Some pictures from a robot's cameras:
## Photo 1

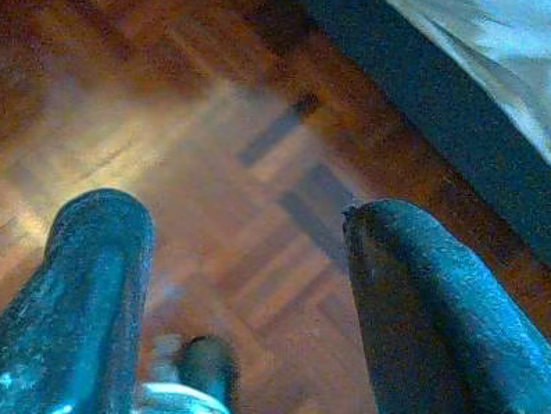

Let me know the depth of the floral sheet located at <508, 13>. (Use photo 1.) 396 millimetres.
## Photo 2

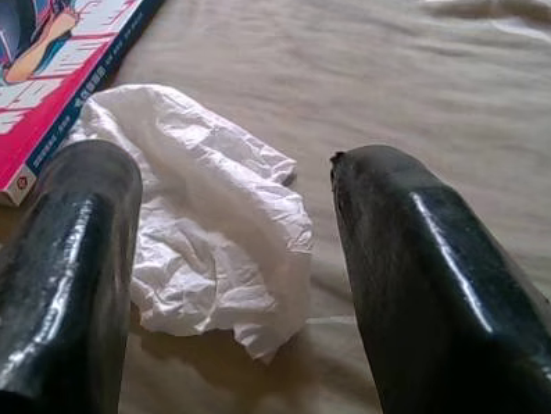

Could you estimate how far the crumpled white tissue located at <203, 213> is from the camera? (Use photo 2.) 236 millimetres.
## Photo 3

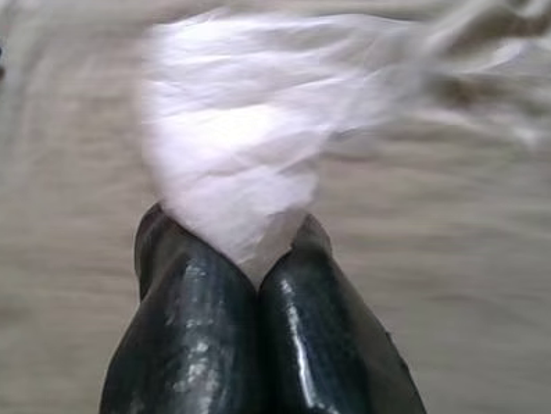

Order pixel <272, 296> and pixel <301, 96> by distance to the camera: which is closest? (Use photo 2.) Pixel <272, 296>.
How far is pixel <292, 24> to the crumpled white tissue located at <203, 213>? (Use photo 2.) 150 millimetres.
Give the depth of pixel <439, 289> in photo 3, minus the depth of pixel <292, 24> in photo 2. -100 millimetres.
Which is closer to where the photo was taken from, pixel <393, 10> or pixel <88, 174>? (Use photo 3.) Pixel <88, 174>.
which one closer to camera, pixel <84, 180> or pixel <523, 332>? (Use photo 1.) Pixel <523, 332>.
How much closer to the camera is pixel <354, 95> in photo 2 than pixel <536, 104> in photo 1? 149 millimetres.
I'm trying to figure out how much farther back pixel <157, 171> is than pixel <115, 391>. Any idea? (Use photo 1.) 610 millimetres.
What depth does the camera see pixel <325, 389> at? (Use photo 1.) 671 millimetres.
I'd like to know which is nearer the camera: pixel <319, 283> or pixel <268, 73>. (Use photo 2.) Pixel <319, 283>.
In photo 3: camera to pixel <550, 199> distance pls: 256 millimetres.
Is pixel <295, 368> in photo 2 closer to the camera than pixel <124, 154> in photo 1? Yes.
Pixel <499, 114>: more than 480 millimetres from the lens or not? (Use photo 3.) No.
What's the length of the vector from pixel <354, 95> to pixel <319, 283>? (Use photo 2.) 113 millimetres.
